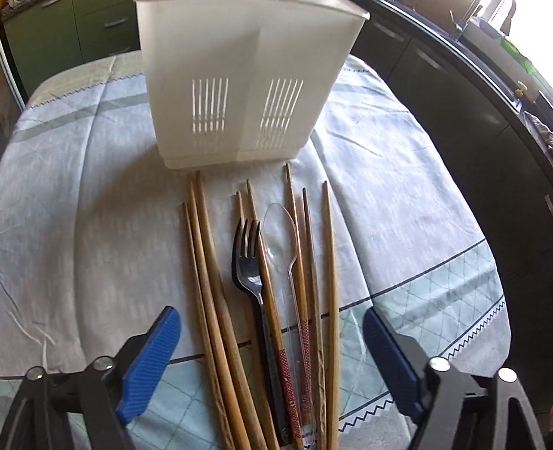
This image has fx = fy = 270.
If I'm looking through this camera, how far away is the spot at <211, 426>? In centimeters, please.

13.9 centimeters

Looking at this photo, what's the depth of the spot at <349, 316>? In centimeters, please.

19.8 centimeters

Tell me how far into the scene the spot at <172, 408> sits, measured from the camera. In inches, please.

5.5 inches

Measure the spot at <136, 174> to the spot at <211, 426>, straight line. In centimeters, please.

21.6 centimeters

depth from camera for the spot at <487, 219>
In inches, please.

27.3 inches

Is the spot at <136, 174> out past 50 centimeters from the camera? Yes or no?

no

